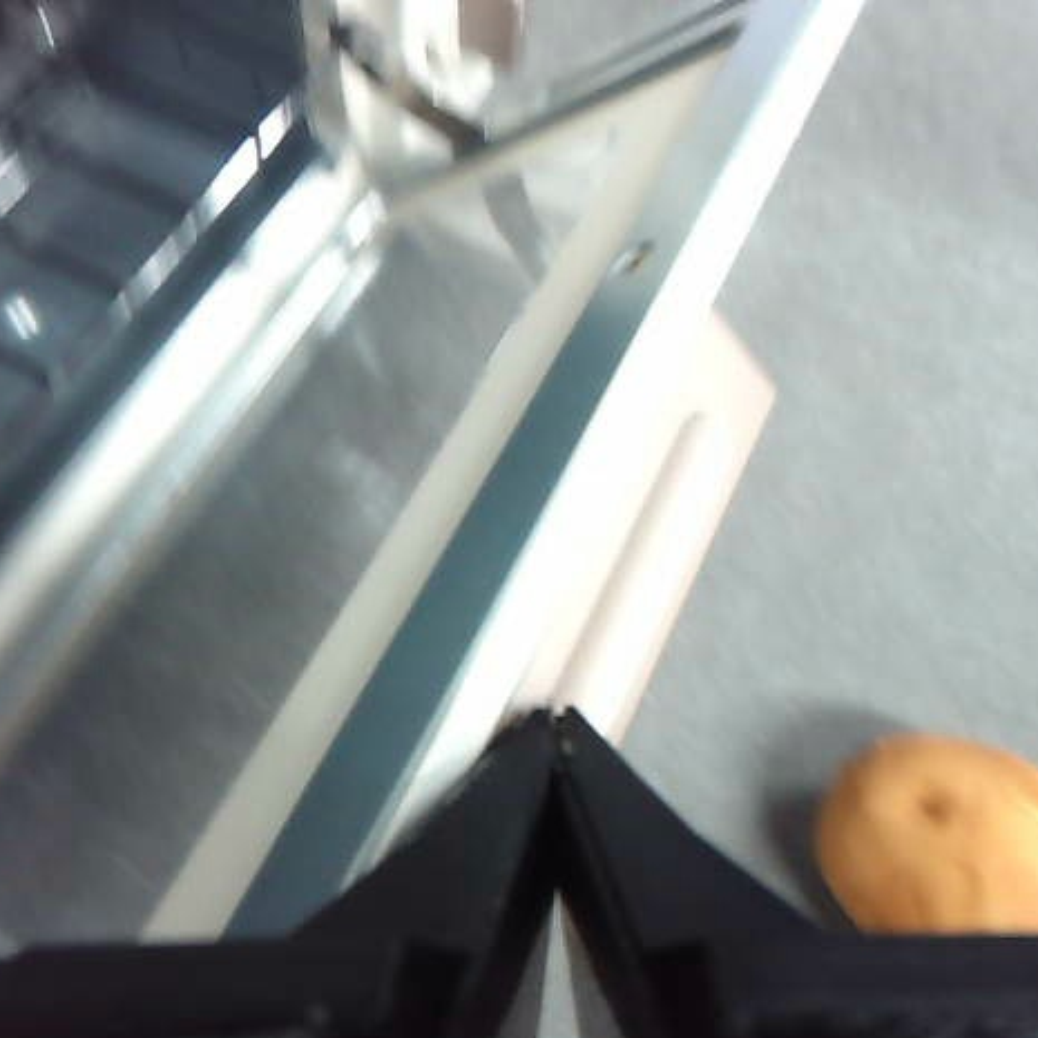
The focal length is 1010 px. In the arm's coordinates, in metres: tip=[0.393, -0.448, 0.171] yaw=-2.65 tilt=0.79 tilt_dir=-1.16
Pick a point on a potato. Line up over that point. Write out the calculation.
Potato: pixel (987, 849)
Where the gripper would land: (512, 894)
Offset right in the picture ≈ 0.109 m
Offset up in the picture ≈ 0.007 m
Picture right, in the arm's axes = (cos(yaw), sin(yaw)) = (cos(-2.65), sin(-2.65)) = (-0.882, -0.472)
Picture up, in the arm's axes = (-sin(yaw), cos(yaw)) = (0.472, -0.882)
Move = offset right × picture right + offset up × picture up = 0.109 × (-0.882, -0.472) + 0.007 × (0.472, -0.882) = (-0.093, -0.058) m
Goal = tip + move = (0.393, -0.448) + (-0.093, -0.058) = (0.300, -0.506) m
Length of the move = √((-0.093)² + (-0.058)²) = 0.110 m
Lined up before the move (within 0.02 m)? 0.110 ≥ 0.02, so no
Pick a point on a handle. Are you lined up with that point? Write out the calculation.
Handle: pixel (679, 539)
Where the gripper would land: (512, 894)
Offset right in the picture ≈ 0.020 m
Offset up in the picture ≈ 0.039 m
Picture right, in the arm's axes = (cos(yaw), sin(yaw)) = (cos(-2.65), sin(-2.65)) = (-0.882, -0.472)
Picture up, in the arm's axes = (-sin(yaw), cos(yaw)) = (0.472, -0.882)
Move = offset right × picture right + offset up × picture up = 0.020 × (-0.882, -0.472) + 0.039 × (0.472, -0.882) = (0.001, -0.044) m
Goal = tip + move = (0.393, -0.448) + (0.001, -0.044) = (0.394, -0.492) m
Length of the move = √(0.001² + (-0.044)²) = 0.044 m
Lined up (within 0.02 m)? 0.044 ≥ 0.02, so no
